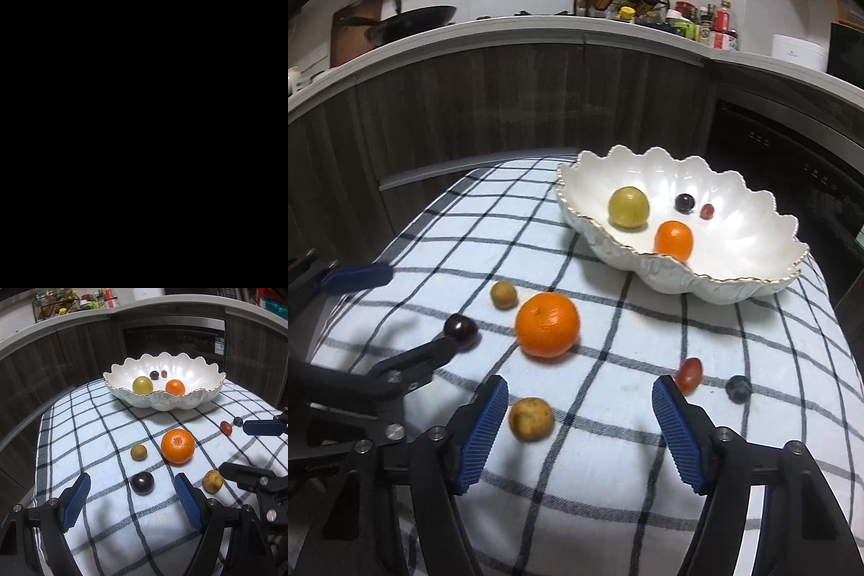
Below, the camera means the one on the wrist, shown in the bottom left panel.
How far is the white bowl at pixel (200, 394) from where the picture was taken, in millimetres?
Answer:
Relative to the camera, the white bowl at pixel (200, 394) sits at a depth of 202 mm.
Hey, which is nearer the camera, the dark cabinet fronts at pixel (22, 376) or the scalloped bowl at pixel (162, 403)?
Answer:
The dark cabinet fronts at pixel (22, 376) and the scalloped bowl at pixel (162, 403) differ in depth, and the closer of them is the scalloped bowl.
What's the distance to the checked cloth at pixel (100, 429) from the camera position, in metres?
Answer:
From where the picture was taken, the checked cloth at pixel (100, 429) is about 0.249 m away.
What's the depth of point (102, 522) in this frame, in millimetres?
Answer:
In camera coordinates, point (102, 522) has a depth of 126 mm.
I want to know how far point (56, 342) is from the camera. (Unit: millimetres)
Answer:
The z-distance from the camera to point (56, 342) is 440 mm.
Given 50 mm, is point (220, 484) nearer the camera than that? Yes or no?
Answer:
No.
